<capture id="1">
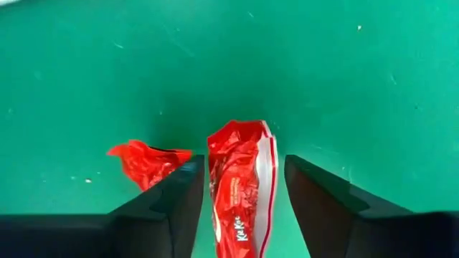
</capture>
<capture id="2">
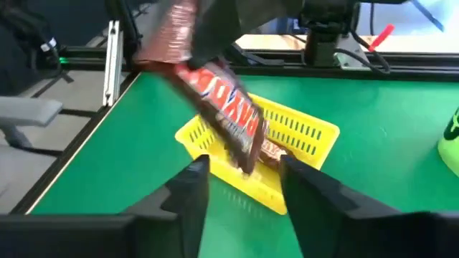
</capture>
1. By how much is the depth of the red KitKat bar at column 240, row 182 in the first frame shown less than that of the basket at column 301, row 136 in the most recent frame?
17.7 cm
